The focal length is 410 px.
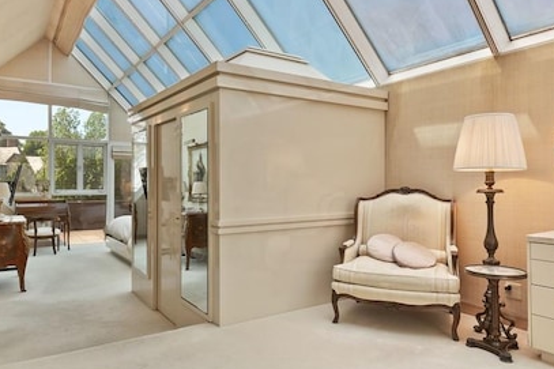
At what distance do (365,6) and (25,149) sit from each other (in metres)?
8.00

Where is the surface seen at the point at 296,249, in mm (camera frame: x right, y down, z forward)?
(159, 559, 3473)

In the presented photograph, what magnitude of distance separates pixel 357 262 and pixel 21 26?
6.69 m

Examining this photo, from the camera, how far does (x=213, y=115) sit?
3.12m

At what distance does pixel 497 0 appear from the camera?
310 centimetres

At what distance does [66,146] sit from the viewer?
9159 mm

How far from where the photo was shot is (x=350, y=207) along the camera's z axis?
387 centimetres

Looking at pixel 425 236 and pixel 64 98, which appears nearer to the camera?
pixel 425 236

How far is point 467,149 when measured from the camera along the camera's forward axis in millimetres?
2843

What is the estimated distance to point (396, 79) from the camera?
4031mm

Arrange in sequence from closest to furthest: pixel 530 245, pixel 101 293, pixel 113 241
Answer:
pixel 530 245, pixel 101 293, pixel 113 241

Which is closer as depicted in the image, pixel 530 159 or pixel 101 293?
pixel 530 159

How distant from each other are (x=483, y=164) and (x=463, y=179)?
0.82 meters

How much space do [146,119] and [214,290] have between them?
212cm

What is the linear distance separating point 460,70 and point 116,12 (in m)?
5.54

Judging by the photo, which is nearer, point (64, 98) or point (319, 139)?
point (319, 139)

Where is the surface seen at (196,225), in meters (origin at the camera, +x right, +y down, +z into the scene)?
(-0.66, 0.34, 3.34)

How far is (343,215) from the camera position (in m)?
3.80

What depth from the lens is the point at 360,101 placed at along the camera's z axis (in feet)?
12.8

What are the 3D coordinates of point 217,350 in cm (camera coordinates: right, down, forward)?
(-39, 107, 258)

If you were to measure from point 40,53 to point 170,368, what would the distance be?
857 centimetres

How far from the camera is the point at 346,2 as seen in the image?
376 centimetres

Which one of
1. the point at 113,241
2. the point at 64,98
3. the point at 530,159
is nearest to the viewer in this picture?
the point at 530,159
